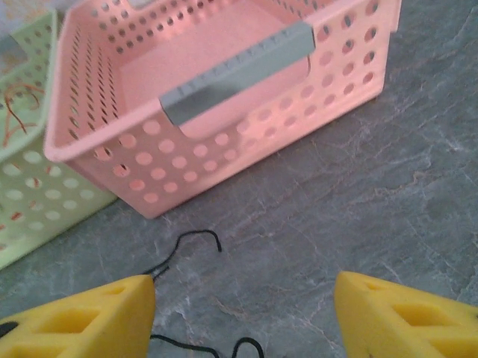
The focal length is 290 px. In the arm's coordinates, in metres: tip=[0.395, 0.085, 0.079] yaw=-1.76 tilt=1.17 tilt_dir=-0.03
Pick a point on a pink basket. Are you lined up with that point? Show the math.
Pink basket: pixel (225, 127)
Going straight down, the gripper lands at: (287, 328)
Error right in the image ≈ -0.015 m
Error up in the image ≈ 0.096 m
Image right, in the arm's axes = (cos(yaw), sin(yaw)) = (cos(-1.76), sin(-1.76)) = (-0.188, -0.982)
Image up, in the arm's axes = (-sin(yaw), cos(yaw)) = (0.982, -0.188)
Move = error right × image right + error up × image up = -0.015 × (-0.188, -0.982) + 0.096 × (0.982, -0.188) = (0.097, -0.003) m
Goal = tip + move = (0.395, 0.085) + (0.097, -0.003) = (0.492, 0.082) m
Length of the move = √(0.097² + (-0.003)²) = 0.097 m
Lined up (within 0.02 m)? 0.097 ≥ 0.02, so no
